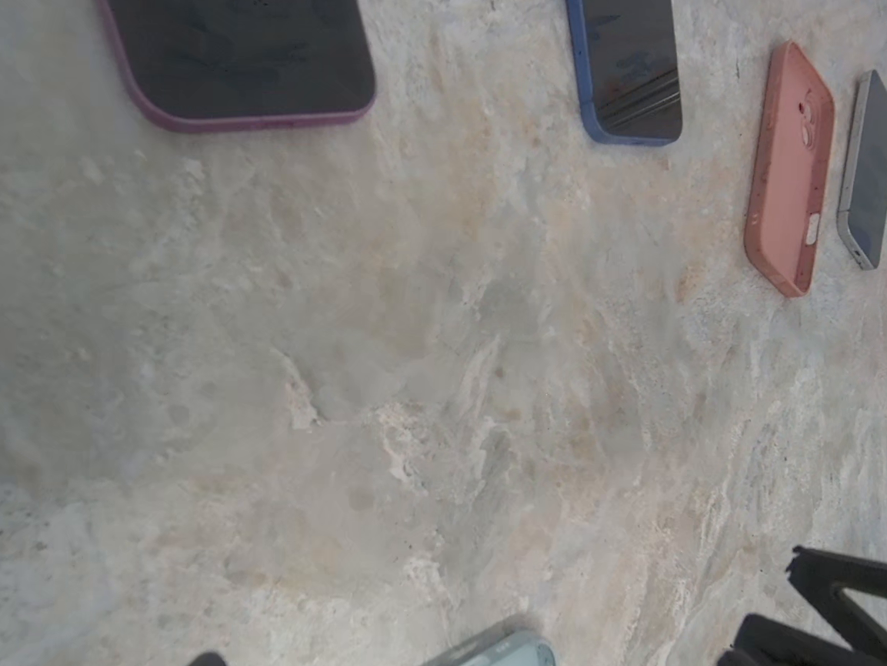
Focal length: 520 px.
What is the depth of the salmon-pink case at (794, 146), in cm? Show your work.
Real size ≈ 16.0 cm
Edge pixels: (774, 285), (808, 60)
Size in the image = √((808 - 774)² + (285 - 60)²) = 228 px
Depth = focal length × real size / size in the image = 520 × 16.0 / 228 = 36.5 cm
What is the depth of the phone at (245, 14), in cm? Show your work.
Real size ≈ 7.0 cm
Edge pixels: (106, 21), (359, 10)
Size in the image = √((359 - 106)² + (21 - 10)²) = 253 px
Depth = focal length × real size / size in the image = 520 × 7.0 / 253 = 14.4 cm
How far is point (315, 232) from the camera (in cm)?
16.4
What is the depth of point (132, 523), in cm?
13.5
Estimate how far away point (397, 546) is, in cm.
17.9
